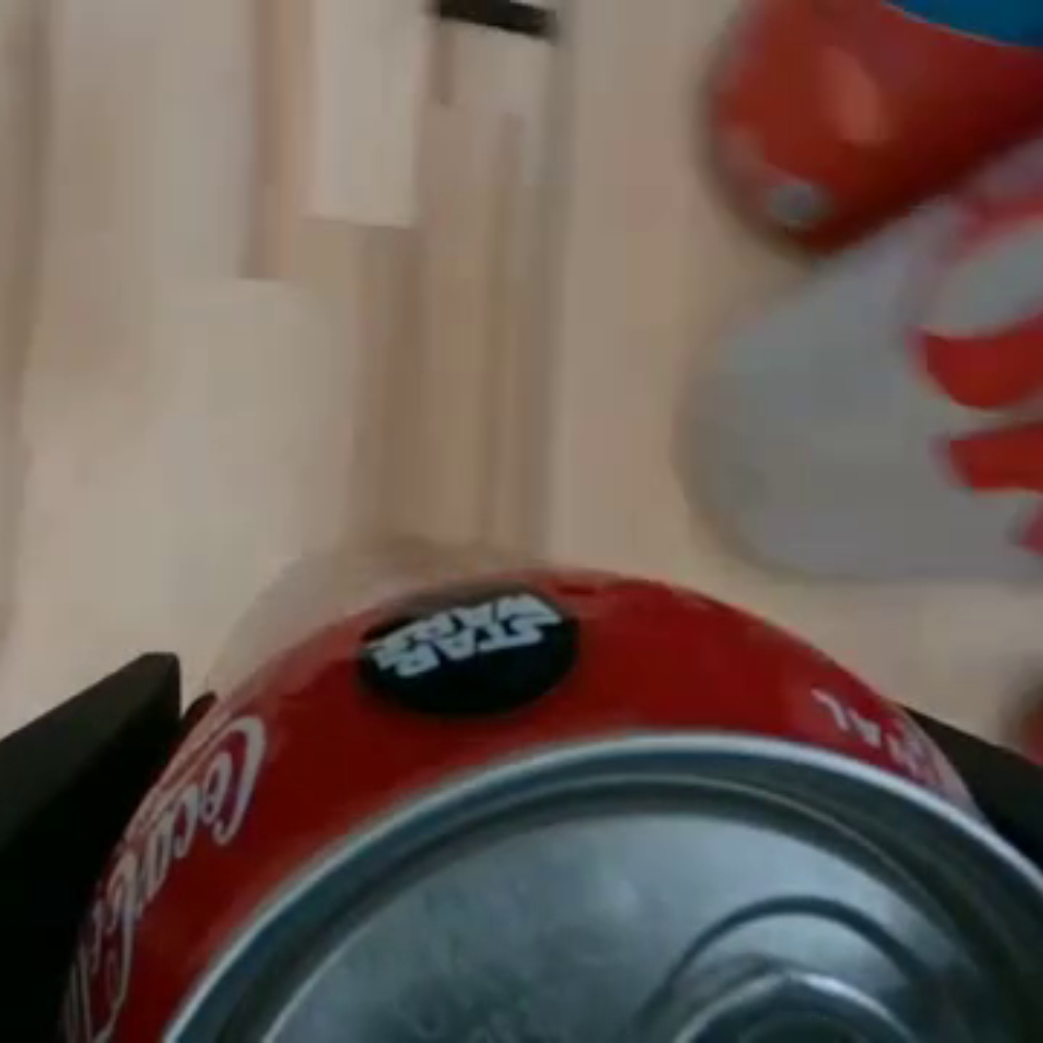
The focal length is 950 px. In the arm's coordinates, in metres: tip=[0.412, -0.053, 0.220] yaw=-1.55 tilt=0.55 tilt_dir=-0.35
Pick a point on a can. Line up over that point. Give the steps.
Can: pixel (546, 815)
Going straight down, the gripper lands at: (481, 688)
Error right in the picture ≈ -0.013 m, ignoring height (the point only appears right of the landing spot because of the viewpoint)
Error up in the picture ≈ -0.007 m
Picture right, in the arm's axes = (cos(yaw), sin(yaw)) = (cos(-1.55), sin(-1.55)) = (0.021, -1.000)
Picture up, in the arm's axes = (-sin(yaw), cos(yaw)) = (1.000, 0.021)
Move = error right · picture right + error up · picture up = -0.013 · (0.021, -1.000) + (-0.007) · (1.000, 0.021) = (-0.007, 0.013) m
New position = tip + move = (0.412, -0.053) + (-0.007, 0.013) = (0.405, -0.040) m
Length of the move = √((-0.007)² + 0.013²) = 0.015 m
Lined up to begin with (within 0.02 m)? 0.015 < 0.02, so yes
